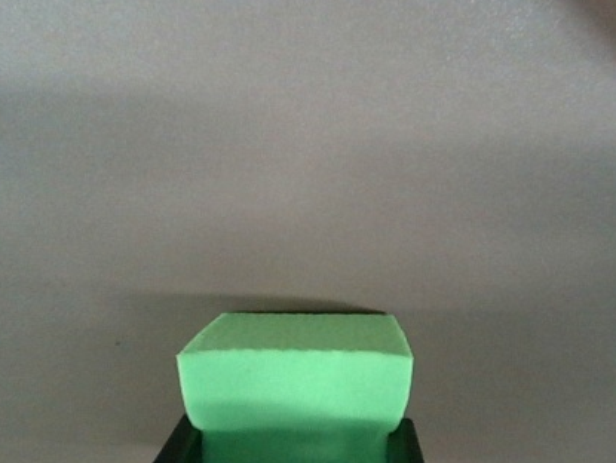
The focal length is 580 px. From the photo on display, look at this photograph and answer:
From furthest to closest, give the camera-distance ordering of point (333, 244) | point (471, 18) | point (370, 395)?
point (333, 244) > point (471, 18) > point (370, 395)

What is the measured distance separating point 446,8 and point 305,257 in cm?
9.1

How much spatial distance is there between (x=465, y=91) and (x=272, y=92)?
61 mm

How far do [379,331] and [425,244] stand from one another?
1.70 inches

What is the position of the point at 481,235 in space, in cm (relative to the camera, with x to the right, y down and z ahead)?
(5.9, 0.1, 19.4)

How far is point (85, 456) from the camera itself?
0.719 feet

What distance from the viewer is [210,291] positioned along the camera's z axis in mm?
200

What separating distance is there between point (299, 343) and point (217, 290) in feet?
0.195

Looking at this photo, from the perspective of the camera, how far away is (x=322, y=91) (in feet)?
0.594

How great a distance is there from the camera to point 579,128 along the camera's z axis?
18.3 centimetres

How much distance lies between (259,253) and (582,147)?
11.3 centimetres

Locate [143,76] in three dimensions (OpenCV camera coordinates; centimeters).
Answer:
(-5.1, -4.8, 18.0)

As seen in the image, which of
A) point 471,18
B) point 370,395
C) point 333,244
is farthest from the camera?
point 333,244

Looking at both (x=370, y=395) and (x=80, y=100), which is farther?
(x=80, y=100)

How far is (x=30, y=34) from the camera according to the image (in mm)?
177

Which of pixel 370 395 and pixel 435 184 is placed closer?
pixel 370 395

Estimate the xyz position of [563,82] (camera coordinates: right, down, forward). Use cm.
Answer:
(8.1, -4.7, 17.9)

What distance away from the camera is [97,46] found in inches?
7.01

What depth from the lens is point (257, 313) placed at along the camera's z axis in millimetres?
200

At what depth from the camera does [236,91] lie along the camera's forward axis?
0.181 m

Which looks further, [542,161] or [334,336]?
[542,161]

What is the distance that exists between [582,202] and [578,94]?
0.118 feet

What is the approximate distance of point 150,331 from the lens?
8.05 inches
